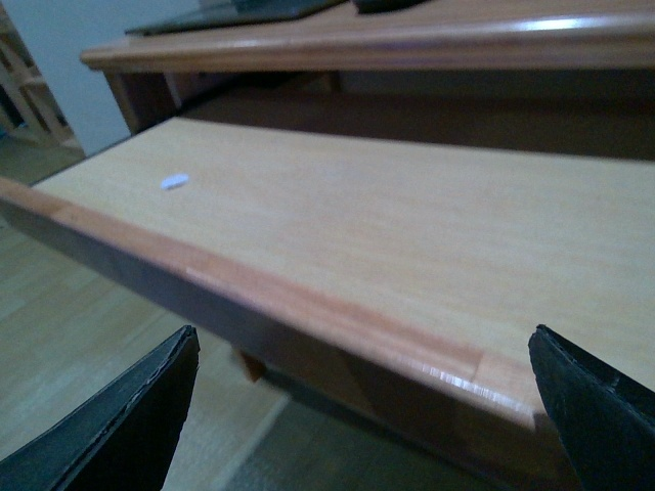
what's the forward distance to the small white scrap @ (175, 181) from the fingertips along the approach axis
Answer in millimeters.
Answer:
259 mm.
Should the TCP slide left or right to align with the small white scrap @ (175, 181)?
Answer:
Should be left.
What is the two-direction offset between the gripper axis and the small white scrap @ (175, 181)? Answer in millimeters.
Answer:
The gripper should go 141 mm left and 55 mm down.
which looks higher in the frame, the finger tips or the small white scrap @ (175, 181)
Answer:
The small white scrap @ (175, 181) is higher in the frame.
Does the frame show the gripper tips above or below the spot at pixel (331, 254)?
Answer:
The gripper tips appear below the spot at pixel (331, 254) in the frame.
